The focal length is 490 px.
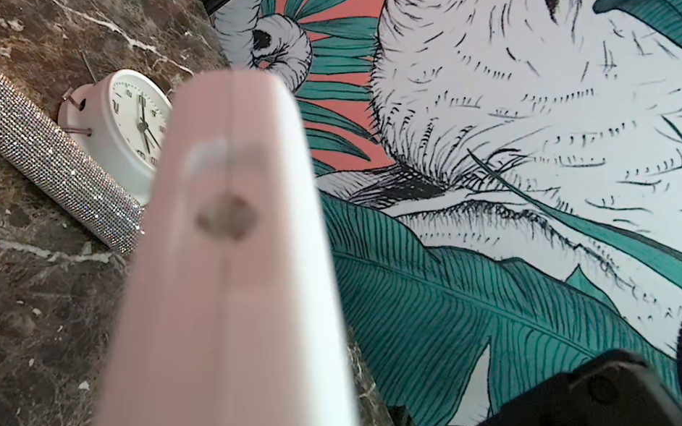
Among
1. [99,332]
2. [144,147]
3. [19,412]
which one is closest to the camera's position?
[19,412]

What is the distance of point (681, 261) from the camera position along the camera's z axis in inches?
29.27

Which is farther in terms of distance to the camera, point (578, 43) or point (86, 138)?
point (578, 43)

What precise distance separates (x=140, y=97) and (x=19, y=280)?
191 mm

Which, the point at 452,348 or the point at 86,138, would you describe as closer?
the point at 86,138

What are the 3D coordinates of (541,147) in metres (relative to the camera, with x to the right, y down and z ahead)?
(0.278, -0.095, 0.766)

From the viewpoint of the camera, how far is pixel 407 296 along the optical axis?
2.748 feet

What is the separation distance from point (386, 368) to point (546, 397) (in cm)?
68.0

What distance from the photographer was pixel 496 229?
794mm

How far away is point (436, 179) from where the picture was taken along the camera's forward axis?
806mm

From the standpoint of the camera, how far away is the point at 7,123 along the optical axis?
10.99 inches

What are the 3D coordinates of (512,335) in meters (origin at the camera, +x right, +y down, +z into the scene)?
(0.233, 0.155, 0.805)

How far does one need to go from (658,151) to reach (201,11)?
68.8cm

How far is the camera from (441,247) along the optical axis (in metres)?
0.816

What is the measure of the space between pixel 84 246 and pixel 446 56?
61.7 centimetres

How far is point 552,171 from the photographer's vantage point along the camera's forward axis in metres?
0.767

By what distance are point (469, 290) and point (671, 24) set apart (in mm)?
432

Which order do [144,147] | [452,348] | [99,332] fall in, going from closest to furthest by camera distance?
1. [99,332]
2. [144,147]
3. [452,348]

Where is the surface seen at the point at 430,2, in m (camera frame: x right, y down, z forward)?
(0.139, -0.318, 0.781)

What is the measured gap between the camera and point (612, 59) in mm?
730

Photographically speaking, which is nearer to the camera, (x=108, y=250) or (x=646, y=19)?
(x=108, y=250)

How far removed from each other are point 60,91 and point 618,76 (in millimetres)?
713

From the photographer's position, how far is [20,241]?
0.983 ft
